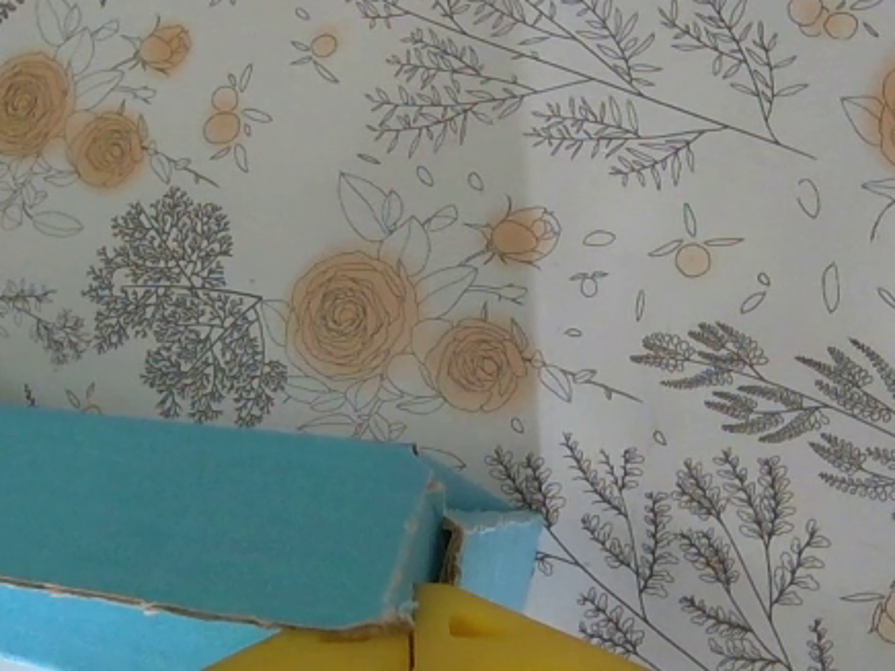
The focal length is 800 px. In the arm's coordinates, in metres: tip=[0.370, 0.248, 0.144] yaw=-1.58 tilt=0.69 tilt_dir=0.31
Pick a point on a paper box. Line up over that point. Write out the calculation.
Paper box: at (109, 550)
Spot straight below the gripper: (518, 558)
Error right in the picture ≈ -0.033 m
Error up in the picture ≈ 0.010 m
Picture right, in the arm's axes = (cos(yaw), sin(yaw)) = (cos(-1.58), sin(-1.58)) = (-0.009, -1.000)
Picture up, in the arm's axes = (-sin(yaw), cos(yaw)) = (1.000, -0.009)
Move = error right × picture right + error up × picture up = -0.033 × (-0.009, -1.000) + 0.010 × (1.000, -0.009) = (0.010, 0.033) m
Target = tip + move = (0.370, 0.248) + (0.010, 0.033) = (0.380, 0.281) m
Distance to move = √(0.010² + 0.033²) = 0.034 m
Lined up before the move (within 0.02 m)? 0.034 ≥ 0.02, so no
